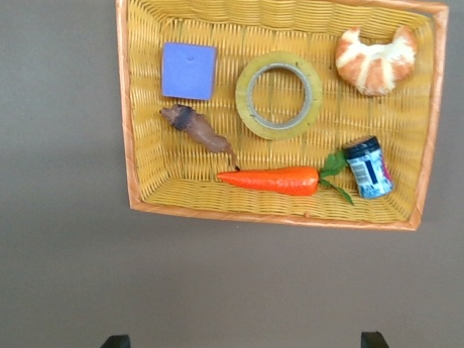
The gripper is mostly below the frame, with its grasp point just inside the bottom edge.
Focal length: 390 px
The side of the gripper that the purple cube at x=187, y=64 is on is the left.
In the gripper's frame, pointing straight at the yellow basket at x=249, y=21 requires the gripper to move up.
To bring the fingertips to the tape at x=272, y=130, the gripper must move 0.013 meters to the right, 0.106 meters up and 0.364 meters forward.
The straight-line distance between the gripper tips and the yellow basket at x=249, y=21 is 0.447 meters.
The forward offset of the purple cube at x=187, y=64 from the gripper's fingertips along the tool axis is 0.330 meters.
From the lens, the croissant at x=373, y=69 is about 0.487 meters away.
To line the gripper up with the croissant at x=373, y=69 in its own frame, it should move 0.139 meters to the right and 0.181 meters up.
